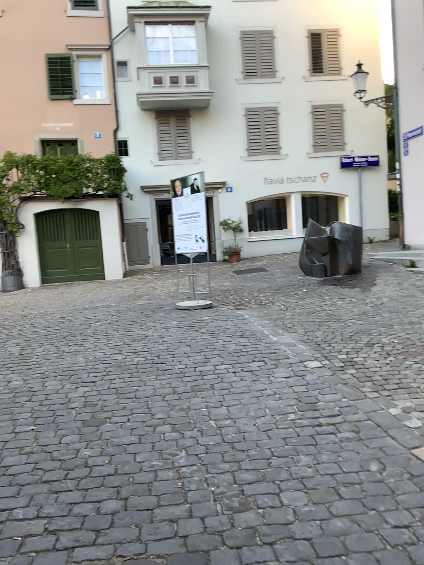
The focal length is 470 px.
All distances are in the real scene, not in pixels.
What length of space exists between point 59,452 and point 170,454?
71 centimetres

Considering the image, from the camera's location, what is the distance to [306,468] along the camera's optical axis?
2.59 metres

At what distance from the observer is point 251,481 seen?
2479 millimetres

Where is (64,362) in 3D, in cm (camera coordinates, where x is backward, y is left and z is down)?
(-489, 153, 89)

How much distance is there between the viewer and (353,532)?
2.04m

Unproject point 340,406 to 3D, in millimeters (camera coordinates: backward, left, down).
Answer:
(-3412, -940, 946)

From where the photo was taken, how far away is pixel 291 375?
13.7ft

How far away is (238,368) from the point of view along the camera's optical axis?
175 inches

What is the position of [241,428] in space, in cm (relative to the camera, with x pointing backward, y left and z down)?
(-315, -20, 102)

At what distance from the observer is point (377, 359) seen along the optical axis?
4355 mm

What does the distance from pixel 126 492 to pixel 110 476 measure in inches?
7.8

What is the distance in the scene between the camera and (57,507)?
233 centimetres

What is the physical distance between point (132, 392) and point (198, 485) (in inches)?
63.0

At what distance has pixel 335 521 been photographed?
6.96ft

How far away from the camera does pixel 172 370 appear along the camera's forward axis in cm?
448

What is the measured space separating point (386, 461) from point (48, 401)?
2.59 metres
